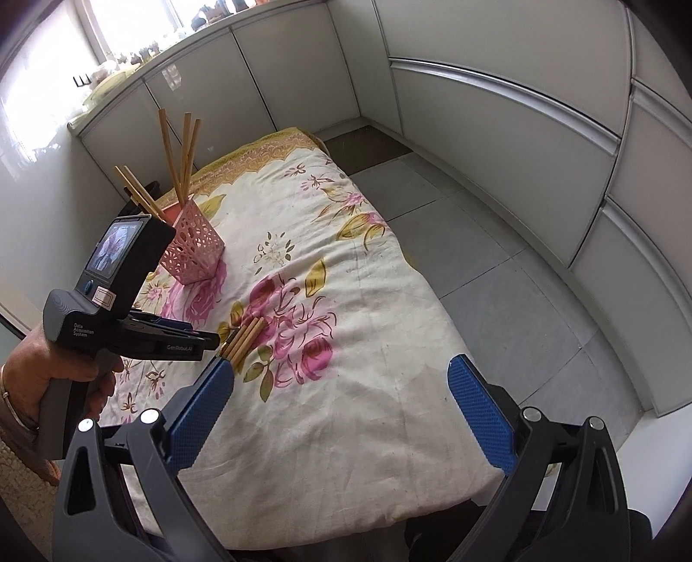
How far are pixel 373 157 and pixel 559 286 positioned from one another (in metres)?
0.83

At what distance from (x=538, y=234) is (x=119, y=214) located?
4.920 ft

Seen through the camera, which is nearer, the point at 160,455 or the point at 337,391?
the point at 160,455

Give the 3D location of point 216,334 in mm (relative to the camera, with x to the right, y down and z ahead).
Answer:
(-135, 52, 264)

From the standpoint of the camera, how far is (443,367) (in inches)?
7.84

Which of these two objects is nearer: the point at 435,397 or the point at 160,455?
the point at 160,455

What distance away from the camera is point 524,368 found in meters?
0.44

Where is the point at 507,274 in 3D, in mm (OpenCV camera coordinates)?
(408, -28, 564)

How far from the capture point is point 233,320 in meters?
0.29

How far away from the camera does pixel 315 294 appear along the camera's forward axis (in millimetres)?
280

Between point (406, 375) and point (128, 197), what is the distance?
4.523ft

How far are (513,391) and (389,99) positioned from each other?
0.98 m

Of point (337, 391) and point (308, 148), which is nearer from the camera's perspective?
point (337, 391)

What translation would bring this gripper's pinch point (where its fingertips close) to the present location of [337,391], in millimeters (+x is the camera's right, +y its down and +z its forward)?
(-5, 53, 87)

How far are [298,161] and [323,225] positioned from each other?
8.49 inches

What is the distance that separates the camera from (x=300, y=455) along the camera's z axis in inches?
7.45

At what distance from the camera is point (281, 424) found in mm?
210

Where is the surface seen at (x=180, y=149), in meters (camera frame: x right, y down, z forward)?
(-0.706, -0.599, 0.904)

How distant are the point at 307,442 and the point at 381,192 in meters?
0.81

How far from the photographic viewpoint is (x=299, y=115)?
40.06 inches

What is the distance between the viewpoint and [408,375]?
0.673ft

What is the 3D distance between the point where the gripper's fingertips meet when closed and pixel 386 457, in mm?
108

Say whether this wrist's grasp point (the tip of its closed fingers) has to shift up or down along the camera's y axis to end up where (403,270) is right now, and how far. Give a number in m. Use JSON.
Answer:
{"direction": "up", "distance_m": 0.052}

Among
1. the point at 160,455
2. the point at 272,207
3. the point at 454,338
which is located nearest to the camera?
the point at 160,455

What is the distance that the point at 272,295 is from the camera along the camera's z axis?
29.6 cm

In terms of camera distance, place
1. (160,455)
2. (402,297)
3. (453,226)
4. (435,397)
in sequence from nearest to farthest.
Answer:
1. (160,455)
2. (435,397)
3. (402,297)
4. (453,226)

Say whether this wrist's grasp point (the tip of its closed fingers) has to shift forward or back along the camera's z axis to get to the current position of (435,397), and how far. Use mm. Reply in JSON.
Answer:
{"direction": "forward", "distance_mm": 58}
